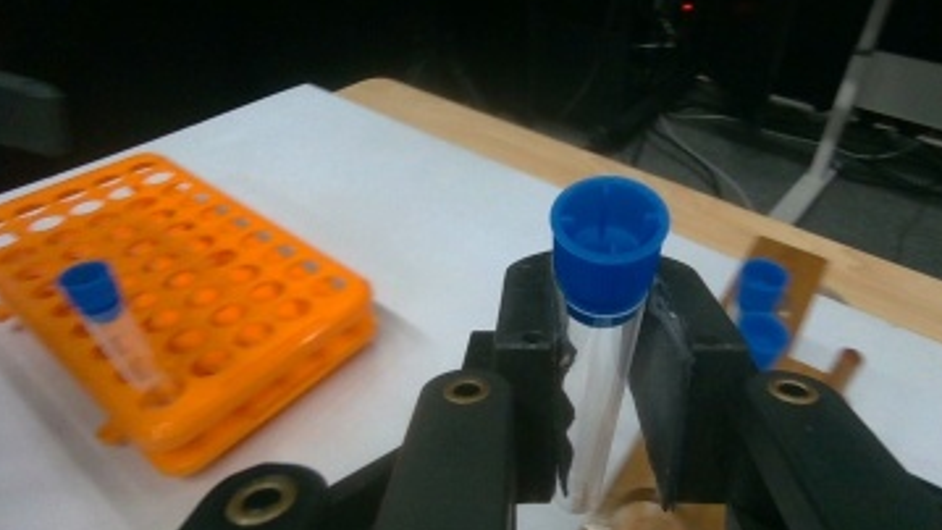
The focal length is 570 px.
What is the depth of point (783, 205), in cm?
154.2
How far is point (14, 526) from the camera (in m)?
0.252
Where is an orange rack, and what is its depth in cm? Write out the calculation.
Location: (221, 284)
Edge pixels: (67, 365), (258, 213)
Size in the image = sqrt((258 - 67)^2 + (365 - 213)^2) = 244 px
Real size ≈ 12.6 cm
Depth = focal length * real size / size in the image = 570 * 12.6 / 244 = 29.4 cm
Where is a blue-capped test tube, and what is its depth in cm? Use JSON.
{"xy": [596, 352], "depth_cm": 8.0}
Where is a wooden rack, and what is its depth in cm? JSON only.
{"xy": [801, 284], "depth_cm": 25.6}
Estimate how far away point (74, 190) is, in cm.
37.0
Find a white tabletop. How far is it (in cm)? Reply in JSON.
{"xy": [418, 195], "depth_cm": 46.1}
